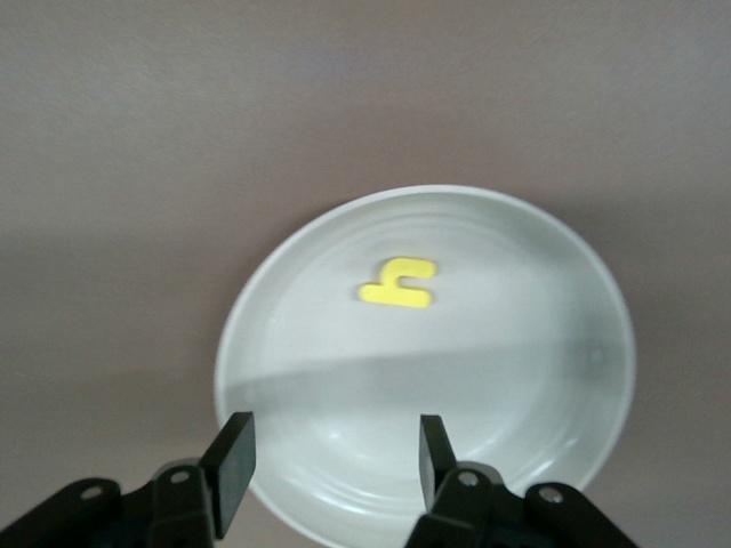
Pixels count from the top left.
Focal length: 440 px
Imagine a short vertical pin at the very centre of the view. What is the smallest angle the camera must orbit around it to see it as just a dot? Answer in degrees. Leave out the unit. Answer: 14
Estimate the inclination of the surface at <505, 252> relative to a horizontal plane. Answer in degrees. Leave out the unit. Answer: 19
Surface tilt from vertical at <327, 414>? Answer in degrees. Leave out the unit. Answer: 86
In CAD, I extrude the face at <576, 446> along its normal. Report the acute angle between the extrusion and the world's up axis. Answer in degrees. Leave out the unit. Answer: 29
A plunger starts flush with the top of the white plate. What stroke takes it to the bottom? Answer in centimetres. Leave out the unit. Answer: 1.9
